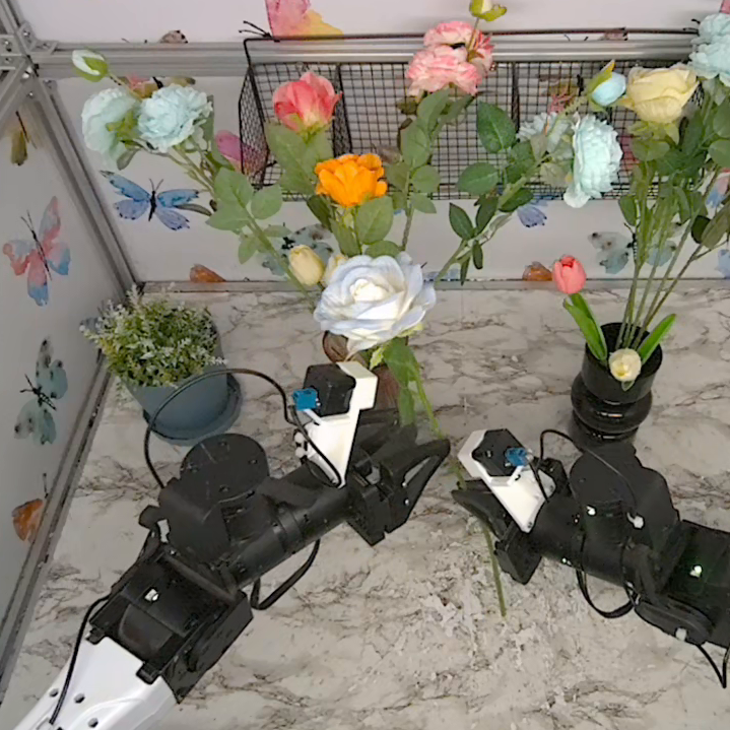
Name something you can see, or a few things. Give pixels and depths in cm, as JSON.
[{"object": "red tulip flower", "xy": [570, 275], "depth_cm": 82.3}, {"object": "black ribbed vase", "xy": [595, 388], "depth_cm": 93.9}, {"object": "green artificial bush plant", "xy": [153, 342], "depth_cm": 93.3}, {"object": "yellow rose flower", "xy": [657, 96], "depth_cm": 78.5}, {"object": "orange flower", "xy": [348, 180], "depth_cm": 81.4}, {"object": "blue plant pot", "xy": [185, 417], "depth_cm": 101.7}]
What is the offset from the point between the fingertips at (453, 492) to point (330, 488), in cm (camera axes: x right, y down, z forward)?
-9.4, -3.0, -15.3
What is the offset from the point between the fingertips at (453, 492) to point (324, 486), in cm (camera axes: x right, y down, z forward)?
-9.9, -3.2, -15.4
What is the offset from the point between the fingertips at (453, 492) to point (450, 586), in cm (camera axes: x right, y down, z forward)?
-0.4, 14.2, 17.1
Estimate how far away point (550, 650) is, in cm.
87.2
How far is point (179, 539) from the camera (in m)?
0.524
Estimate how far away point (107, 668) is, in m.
0.489
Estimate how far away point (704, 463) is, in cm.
102.7
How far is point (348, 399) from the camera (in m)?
0.570
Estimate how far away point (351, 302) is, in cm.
55.5
